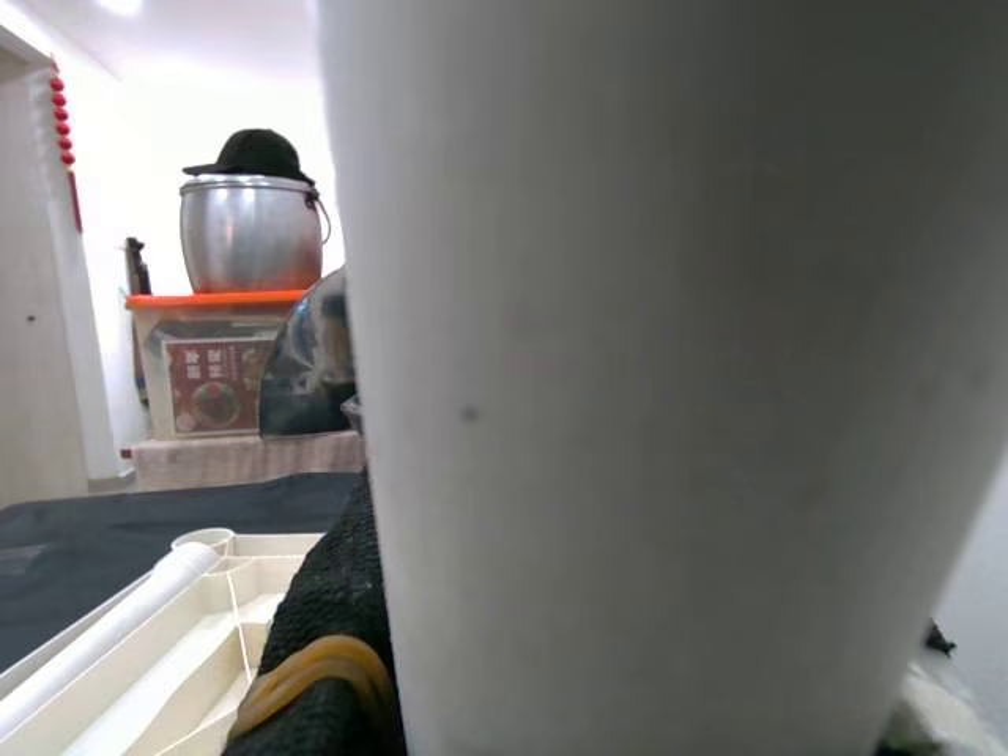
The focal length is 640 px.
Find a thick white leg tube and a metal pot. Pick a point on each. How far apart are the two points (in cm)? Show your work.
Thick white leg tube: at (678, 251), depth ≈ 4.4 cm
Metal pot: at (249, 227), depth ≈ 107.9 cm
Difference across the image ≈ 50.4 cm
Depth difference = 107.9 − 4.4 = 103.5 cm
Straight-line distance = √(difference across the image² + depth difference²) = √(50.4² + 103.5²) = 115.1 cm
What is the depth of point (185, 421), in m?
1.074
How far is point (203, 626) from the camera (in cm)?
46.1
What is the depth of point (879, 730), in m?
0.064
